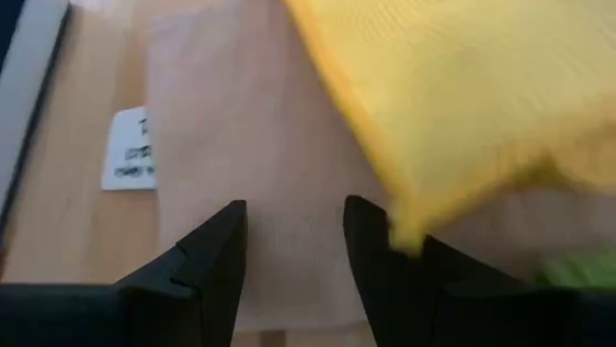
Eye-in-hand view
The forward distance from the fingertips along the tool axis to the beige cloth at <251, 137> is 2.7 centimeters.
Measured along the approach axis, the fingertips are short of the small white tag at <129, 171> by 3.9 centimeters.
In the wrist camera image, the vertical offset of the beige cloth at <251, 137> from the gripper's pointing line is 1.6 centimeters up.
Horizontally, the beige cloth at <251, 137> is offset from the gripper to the left.
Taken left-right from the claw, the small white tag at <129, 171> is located 6.8 centimeters to the left.
